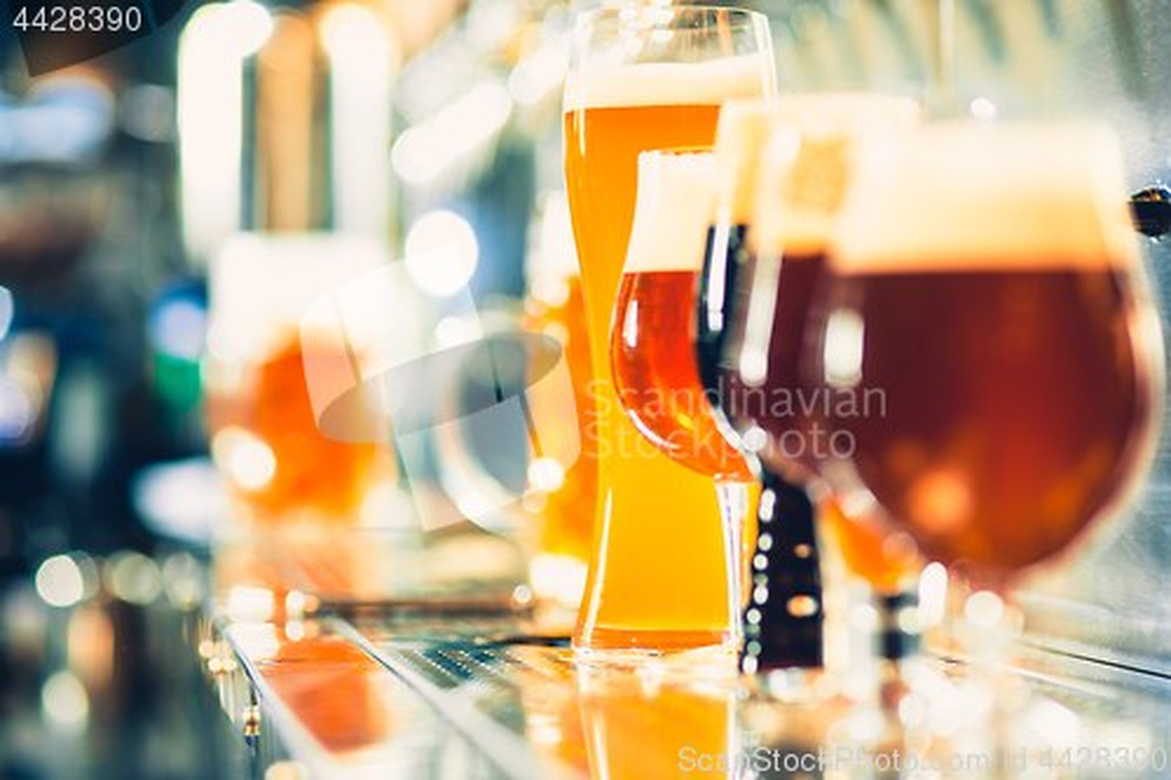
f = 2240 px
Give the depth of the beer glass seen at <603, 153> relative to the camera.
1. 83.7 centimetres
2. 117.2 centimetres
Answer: 1
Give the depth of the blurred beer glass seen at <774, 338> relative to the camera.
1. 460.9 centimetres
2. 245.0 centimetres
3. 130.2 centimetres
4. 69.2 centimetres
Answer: 4
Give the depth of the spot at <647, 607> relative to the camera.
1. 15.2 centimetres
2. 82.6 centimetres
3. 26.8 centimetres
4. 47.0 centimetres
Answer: 2
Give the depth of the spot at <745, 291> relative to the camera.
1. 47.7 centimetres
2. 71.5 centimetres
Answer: 2
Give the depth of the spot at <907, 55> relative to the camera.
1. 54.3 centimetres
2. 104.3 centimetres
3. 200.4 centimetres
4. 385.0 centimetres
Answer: 2
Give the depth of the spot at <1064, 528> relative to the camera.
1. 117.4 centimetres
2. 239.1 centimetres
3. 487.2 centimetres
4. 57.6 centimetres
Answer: 4
